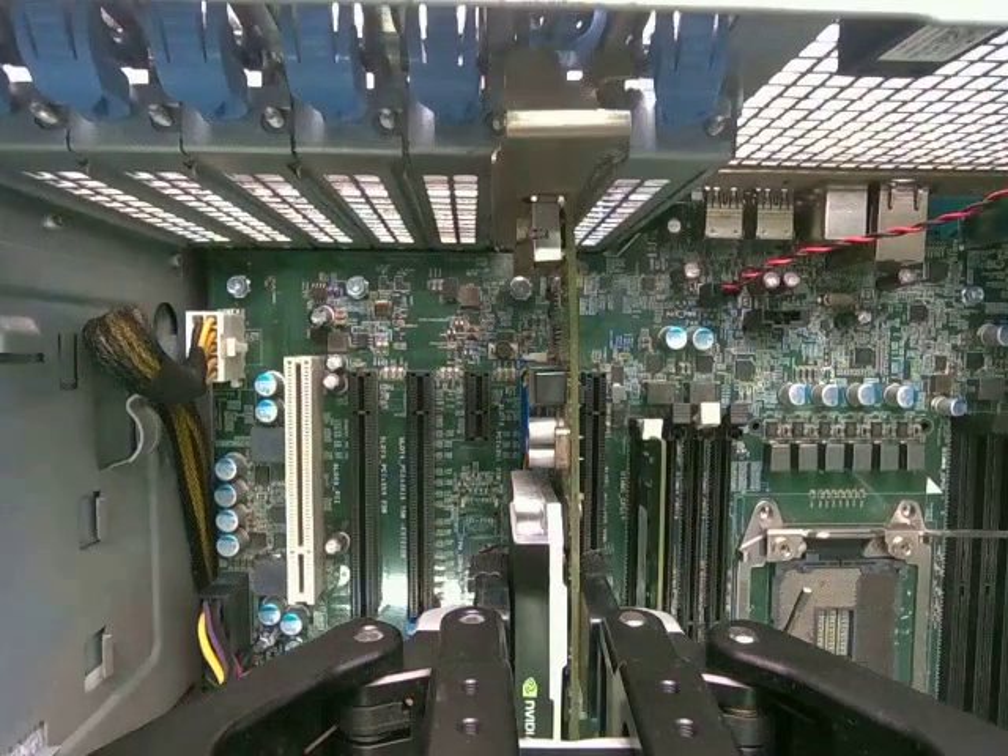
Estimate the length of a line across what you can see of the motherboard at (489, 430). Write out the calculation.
Actual size ≈ 27.8 cm
Edge pixels: (212, 415), (961, 456)
Size in pixels = √((961 − 212)² + (456 − 415)²) = 750 px
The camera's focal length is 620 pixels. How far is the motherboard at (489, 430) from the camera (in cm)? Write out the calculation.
Distance from the camera = focal length × actual size / size in pixels = 620 × 27.8 / 750 = 23.0 cm
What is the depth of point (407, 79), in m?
0.111
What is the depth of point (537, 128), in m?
0.107
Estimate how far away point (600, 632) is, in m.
0.109
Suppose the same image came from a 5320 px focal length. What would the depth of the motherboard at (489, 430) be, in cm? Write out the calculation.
Distance from the camera = focal length × actual size / size in pixels = 5320 × 27.8 / 750 = 197.2 cm
